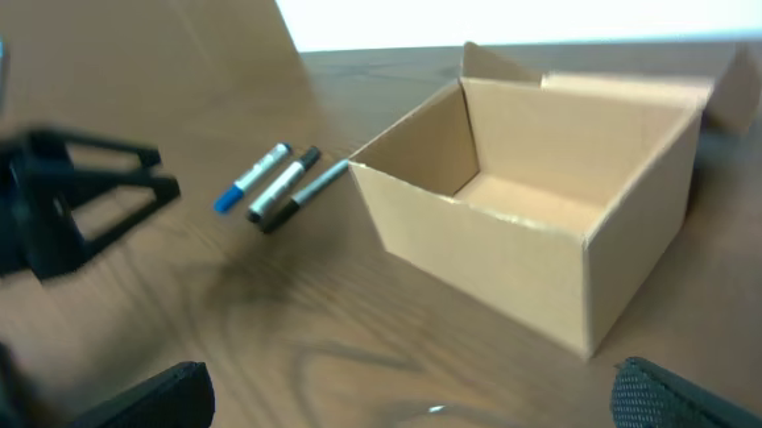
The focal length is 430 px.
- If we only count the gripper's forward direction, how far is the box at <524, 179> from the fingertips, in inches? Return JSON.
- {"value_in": 11.9}
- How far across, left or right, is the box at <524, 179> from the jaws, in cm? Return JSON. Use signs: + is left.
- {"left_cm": -10.3}
